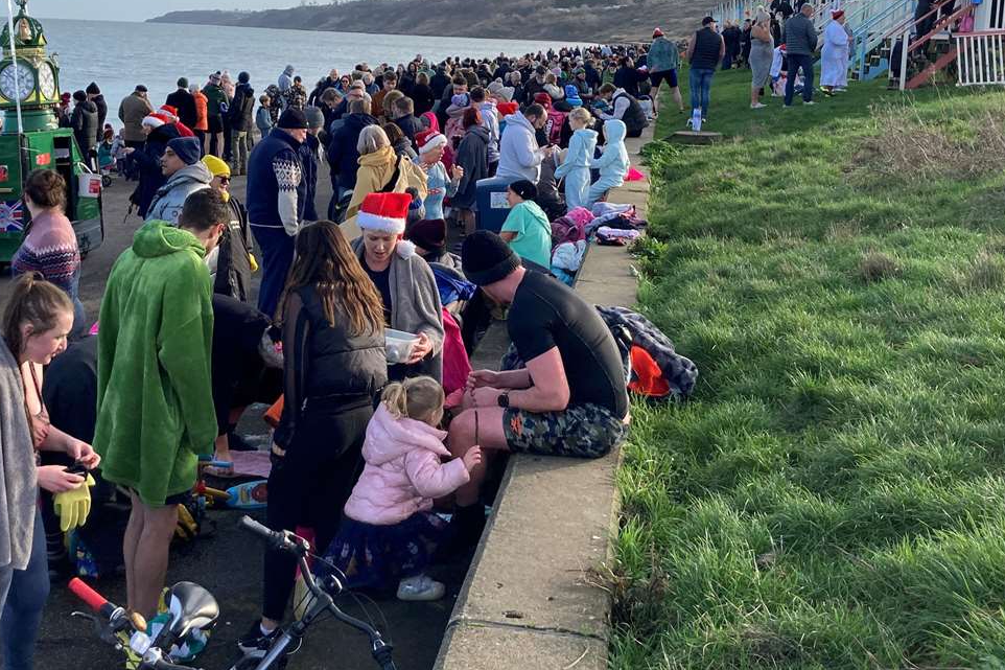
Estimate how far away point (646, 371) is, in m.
5.977
